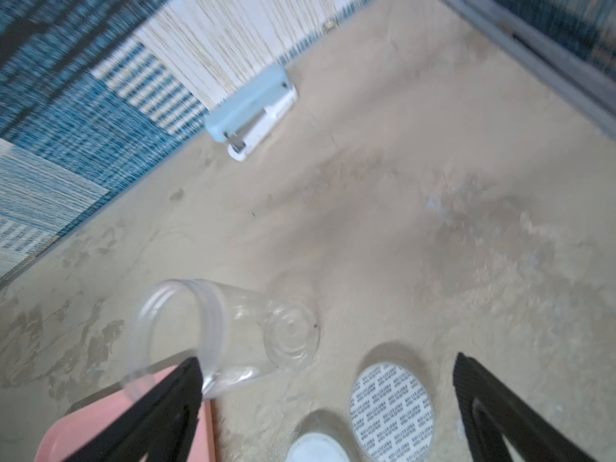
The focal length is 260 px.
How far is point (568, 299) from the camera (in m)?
0.16
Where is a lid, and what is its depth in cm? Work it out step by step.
Position in the image: (392, 414)
Endpoints: (350, 412), (432, 412)
Apparent span = 432 - 350 = 82 px
Real span: about 5.3 cm
Distance = focal length * real span / apparent span = 260 * 5.3 / 82 = 16.8 cm
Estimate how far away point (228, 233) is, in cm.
28.8
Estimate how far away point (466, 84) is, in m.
0.24
